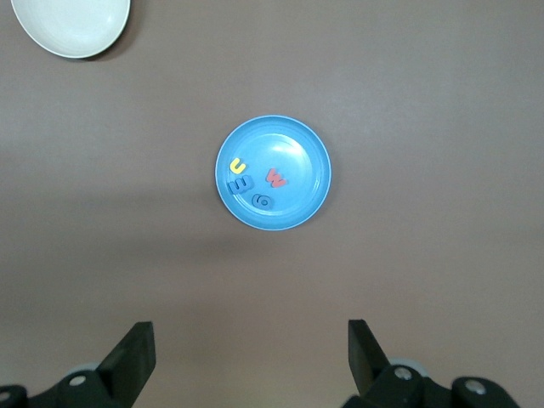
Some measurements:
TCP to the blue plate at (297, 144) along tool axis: 0.419 metres
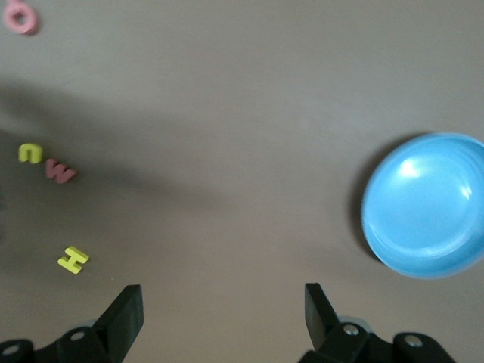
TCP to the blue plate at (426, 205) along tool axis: 0.237 metres
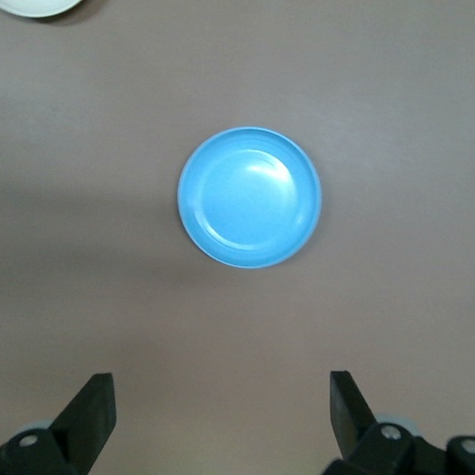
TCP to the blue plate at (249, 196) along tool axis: 0.398 metres
